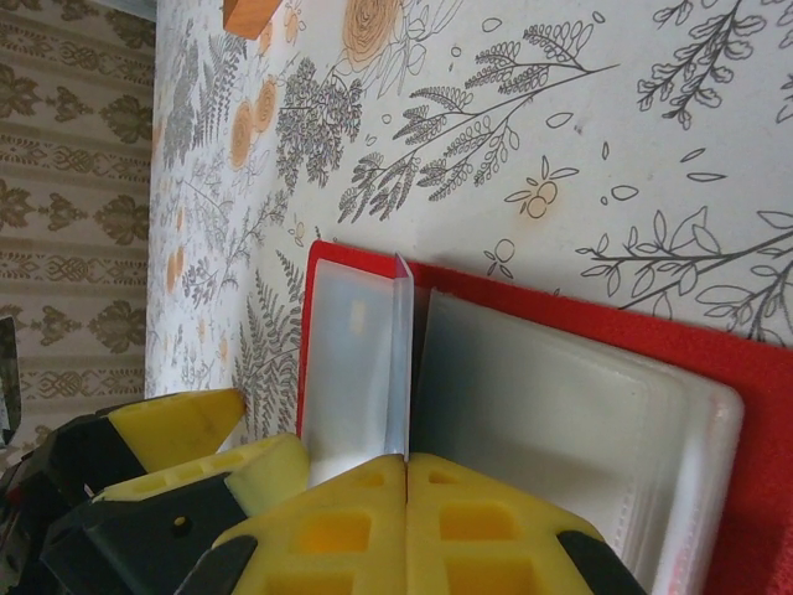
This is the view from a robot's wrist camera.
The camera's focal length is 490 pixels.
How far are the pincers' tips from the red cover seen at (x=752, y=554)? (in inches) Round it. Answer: 2 in
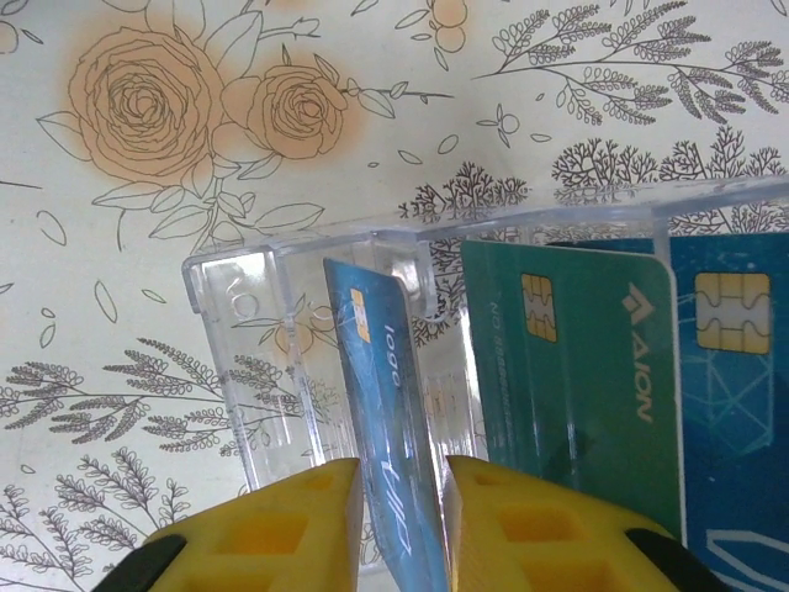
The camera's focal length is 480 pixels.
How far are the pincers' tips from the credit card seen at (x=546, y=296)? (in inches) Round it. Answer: 2 in
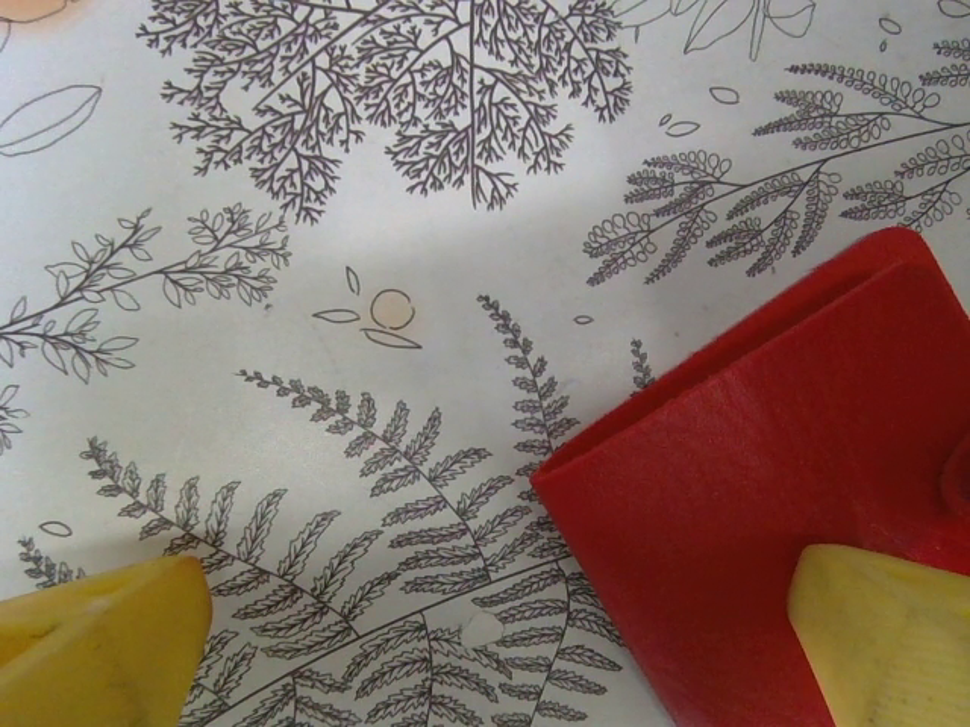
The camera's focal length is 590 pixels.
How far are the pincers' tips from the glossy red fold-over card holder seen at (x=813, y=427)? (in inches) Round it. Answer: 2 in
